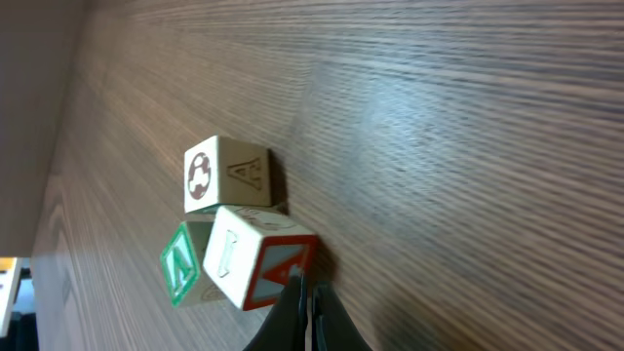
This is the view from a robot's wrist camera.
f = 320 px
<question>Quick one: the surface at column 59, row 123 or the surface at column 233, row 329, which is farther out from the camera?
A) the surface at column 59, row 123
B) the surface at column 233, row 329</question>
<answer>A)</answer>
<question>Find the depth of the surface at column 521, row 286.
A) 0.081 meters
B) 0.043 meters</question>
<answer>A)</answer>
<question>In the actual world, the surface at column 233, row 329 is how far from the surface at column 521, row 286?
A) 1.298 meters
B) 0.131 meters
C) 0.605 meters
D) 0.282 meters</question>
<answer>B)</answer>
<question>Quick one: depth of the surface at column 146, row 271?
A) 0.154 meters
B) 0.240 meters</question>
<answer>B)</answer>
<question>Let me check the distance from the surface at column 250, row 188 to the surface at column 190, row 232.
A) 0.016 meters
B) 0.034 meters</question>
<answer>B)</answer>
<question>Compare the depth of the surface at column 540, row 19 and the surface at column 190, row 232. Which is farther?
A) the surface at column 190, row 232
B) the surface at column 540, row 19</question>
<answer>A)</answer>
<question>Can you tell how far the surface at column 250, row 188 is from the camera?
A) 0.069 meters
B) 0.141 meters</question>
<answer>B)</answer>
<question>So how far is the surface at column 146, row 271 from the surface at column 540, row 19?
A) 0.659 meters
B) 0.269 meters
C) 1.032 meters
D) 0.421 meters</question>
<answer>B)</answer>
